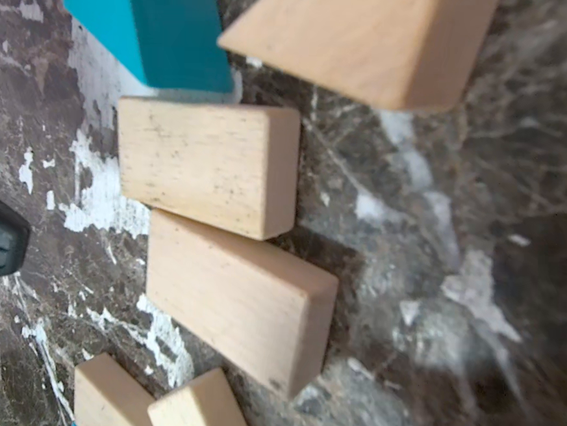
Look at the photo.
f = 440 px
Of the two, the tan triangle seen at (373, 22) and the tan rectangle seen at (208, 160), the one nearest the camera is the tan triangle.
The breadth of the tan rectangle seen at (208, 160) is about 0.03 metres.
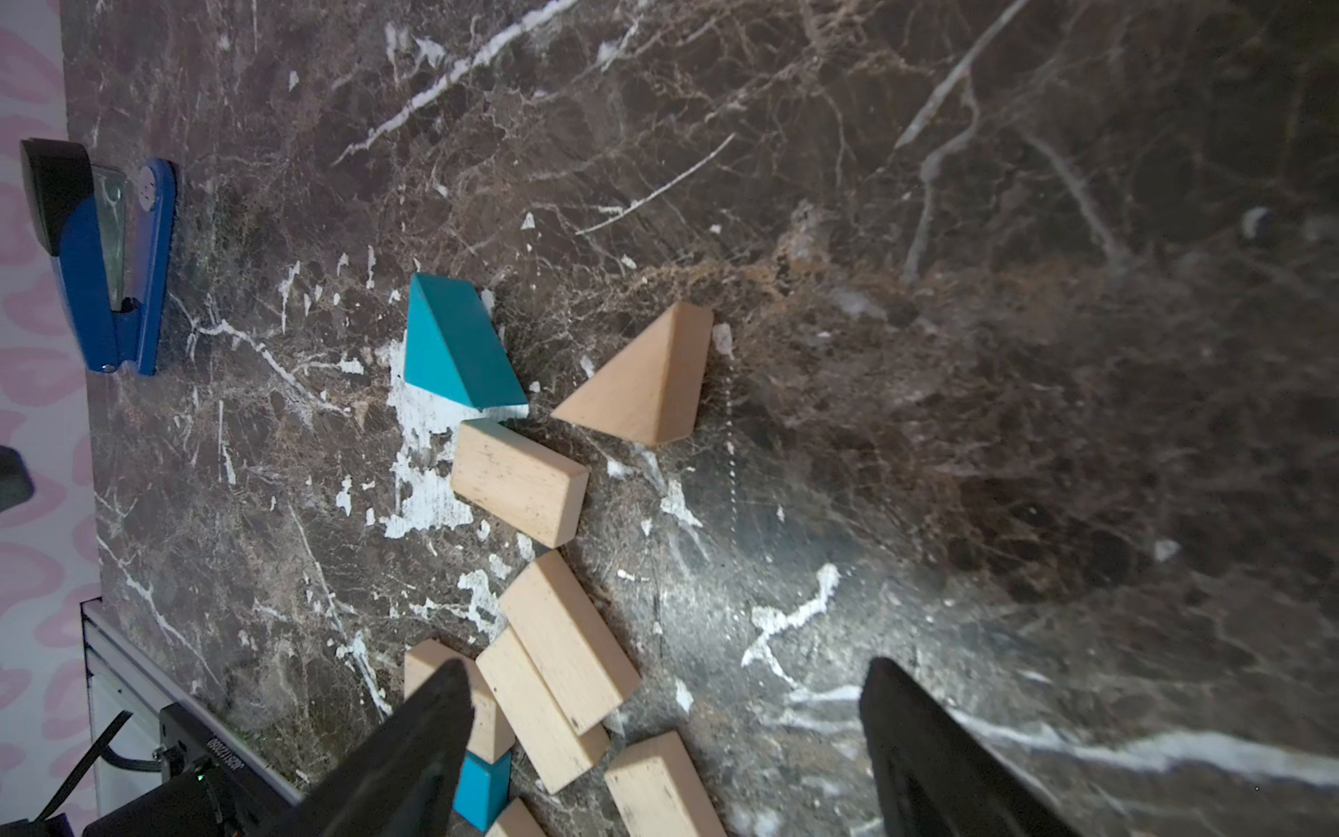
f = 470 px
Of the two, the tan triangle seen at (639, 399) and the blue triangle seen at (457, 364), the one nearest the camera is the tan triangle.
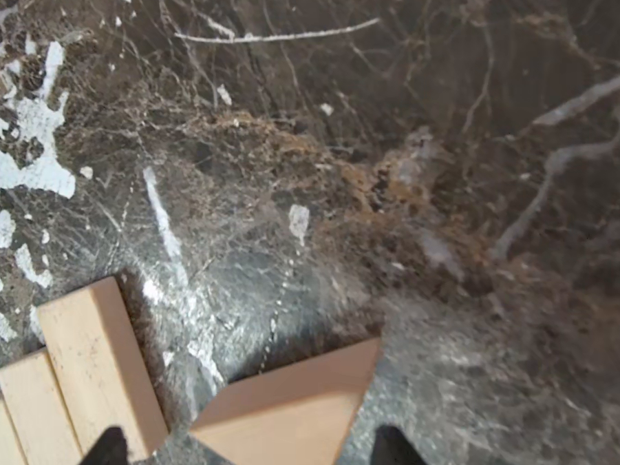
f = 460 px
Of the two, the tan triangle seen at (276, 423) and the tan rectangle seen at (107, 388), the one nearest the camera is the tan triangle.
